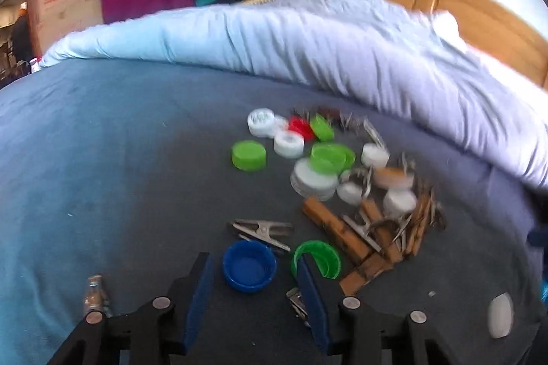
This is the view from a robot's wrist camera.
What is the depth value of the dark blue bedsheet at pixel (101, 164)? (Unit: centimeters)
I'd estimate 18.8 cm.

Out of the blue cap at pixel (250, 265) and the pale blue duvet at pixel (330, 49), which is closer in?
The nearer one is the blue cap.

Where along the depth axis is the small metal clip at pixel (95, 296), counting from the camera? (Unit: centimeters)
Depth: 10.9 cm.

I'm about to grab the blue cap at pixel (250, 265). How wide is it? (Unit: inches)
Just about 1.2 in.

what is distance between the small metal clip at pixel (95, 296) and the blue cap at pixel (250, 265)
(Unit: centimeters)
My estimate is 10.0 cm.

